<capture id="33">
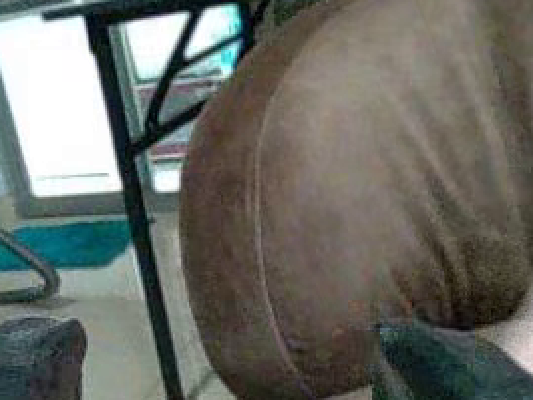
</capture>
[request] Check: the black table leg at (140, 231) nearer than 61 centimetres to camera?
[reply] No.
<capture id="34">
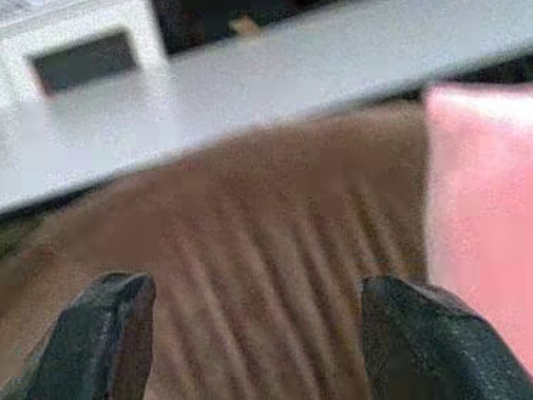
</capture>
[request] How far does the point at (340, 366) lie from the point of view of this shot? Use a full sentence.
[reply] In this image, the depth of the point at (340, 366) is roughly 60.9 centimetres.
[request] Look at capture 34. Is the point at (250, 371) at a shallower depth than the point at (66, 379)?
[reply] No.
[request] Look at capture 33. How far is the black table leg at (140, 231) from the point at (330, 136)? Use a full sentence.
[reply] The black table leg at (140, 231) and the point at (330, 136) are 62.3 centimetres apart.
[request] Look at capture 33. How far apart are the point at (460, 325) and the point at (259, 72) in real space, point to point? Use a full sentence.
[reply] The distance from the point at (460, 325) to the point at (259, 72) is 28.8 centimetres.
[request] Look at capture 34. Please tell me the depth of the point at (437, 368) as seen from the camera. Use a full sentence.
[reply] The point at (437, 368) appears at a camera distance of 7.1 centimetres.
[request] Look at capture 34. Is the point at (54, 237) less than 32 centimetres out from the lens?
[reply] No.
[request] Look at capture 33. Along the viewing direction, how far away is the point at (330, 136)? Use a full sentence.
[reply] The point at (330, 136) has a depth from the camera of 68.0 centimetres.
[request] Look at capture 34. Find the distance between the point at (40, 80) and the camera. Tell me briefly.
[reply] The camera depth at the point at (40, 80) is 124.4 centimetres.
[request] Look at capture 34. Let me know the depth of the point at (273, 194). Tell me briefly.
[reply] The point at (273, 194) sits 63.3 centimetres from the camera.
